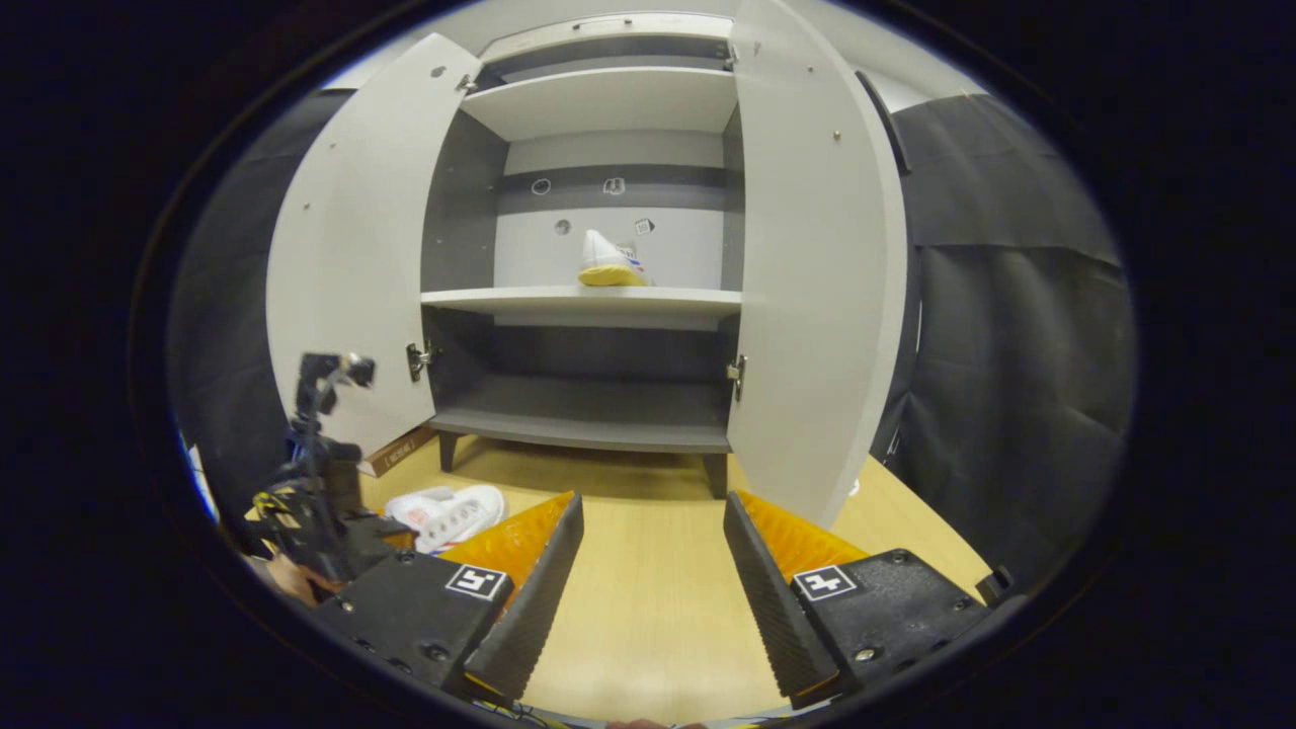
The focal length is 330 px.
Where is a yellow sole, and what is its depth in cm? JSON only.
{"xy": [604, 274], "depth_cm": 36.2}
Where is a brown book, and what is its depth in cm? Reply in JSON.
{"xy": [411, 441], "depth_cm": 54.9}
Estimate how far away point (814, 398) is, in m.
0.202
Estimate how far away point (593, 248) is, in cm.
36.1
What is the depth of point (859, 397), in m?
0.148
